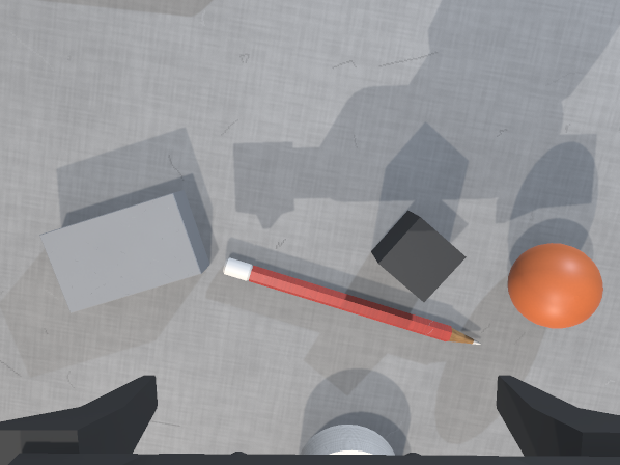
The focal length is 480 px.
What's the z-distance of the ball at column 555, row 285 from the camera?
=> 8.2 inches
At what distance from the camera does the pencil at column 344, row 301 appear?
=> 9.4 inches
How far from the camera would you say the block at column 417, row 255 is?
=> 8.5 inches
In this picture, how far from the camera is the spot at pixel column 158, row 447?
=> 10.3 inches
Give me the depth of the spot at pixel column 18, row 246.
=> 9.6 inches
